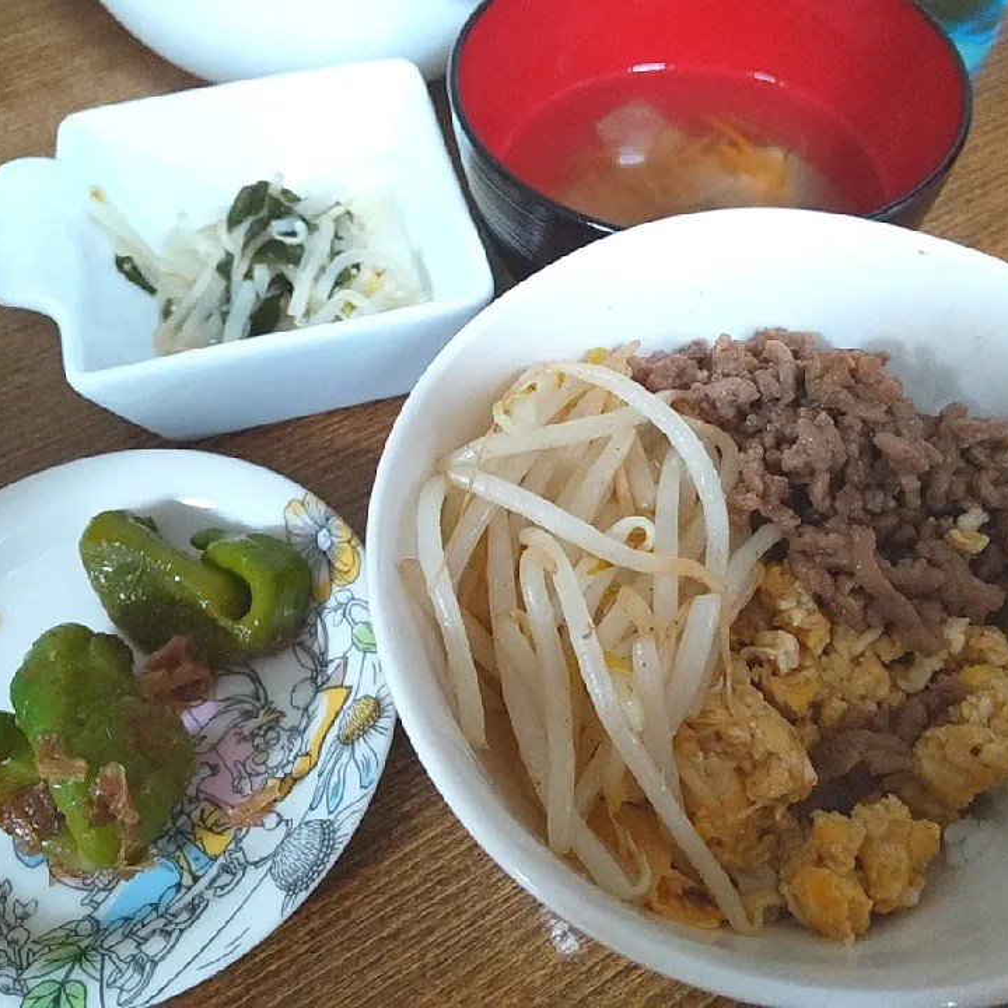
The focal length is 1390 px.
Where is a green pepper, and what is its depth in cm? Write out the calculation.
Pixel: (100, 744)
Endpoints: (58, 629), (142, 858)
Apparent size = √((142 - 58)² + (858 - 629)²) = 244 px
Actual size ≈ 4.8 cm
Depth = focal length × actual size / apparent size = 1390 × 4.8 / 244 = 27.3 cm
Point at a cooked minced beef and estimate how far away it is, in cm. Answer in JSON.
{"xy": [875, 485], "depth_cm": 26.4}
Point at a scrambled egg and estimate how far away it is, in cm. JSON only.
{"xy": [779, 769], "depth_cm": 24.1}
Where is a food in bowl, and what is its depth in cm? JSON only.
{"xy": [744, 622], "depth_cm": 26.4}
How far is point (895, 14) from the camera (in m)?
0.33
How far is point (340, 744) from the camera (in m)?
0.28
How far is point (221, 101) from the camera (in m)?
0.35
